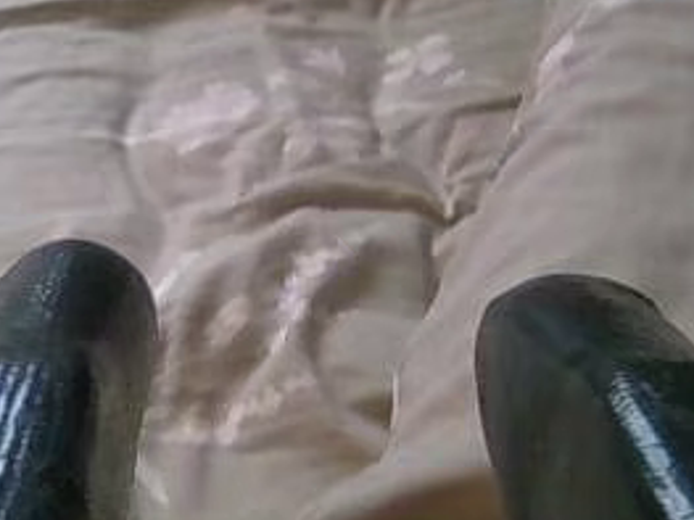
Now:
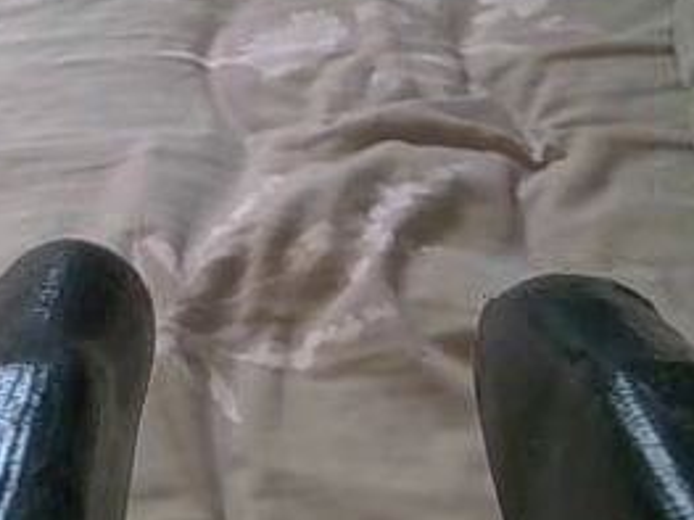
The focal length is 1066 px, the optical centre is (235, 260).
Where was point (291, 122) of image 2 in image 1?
[207, 196]
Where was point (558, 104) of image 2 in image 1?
[466, 158]
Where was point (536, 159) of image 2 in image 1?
[448, 215]
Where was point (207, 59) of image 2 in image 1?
[124, 137]
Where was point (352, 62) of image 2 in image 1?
[265, 131]
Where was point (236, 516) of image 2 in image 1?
out of view
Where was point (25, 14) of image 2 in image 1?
out of view
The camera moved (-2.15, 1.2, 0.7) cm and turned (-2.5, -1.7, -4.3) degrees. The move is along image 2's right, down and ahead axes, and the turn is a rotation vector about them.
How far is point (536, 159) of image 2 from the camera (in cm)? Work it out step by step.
In image 1: (448, 215)
Lens distortion: small
Corrected for the turn = (448, 215) rotated by (2.5, 1.7, 4.3) degrees = (486, 185)
Disparity in x = 486 − 536 = -50 px
Pixels from centre = 486 − 235 = 251 px
Depth = (focal length × move right − pixels from centre × move ahead) / disparity = (1066 × (-2.15) − 251 × 0.7) / (-50) = (-2291.9 − 175.7) / (-50) = -2467.6 / (-50) = 49.4 cm
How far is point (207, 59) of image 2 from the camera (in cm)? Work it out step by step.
In image 1: (124, 137)
Lens distortion: small
Corrected for the turn = (124, 137) rotated by (2.5, 1.7, 4.3) degrees = (167, 83)
Disparity in x = 167 − 207 = -40 px
Pixels from centre = 167 − 235 = -68 px
Depth = (focal length × move right − pixels from centre × move ahead) / disparity = (1066 × (-2.15) − (-68) × 0.7) / (-40) = (-2291.9 − (-47.6)) / (-40) = -2244.3 / (-40) = 56.1 cm
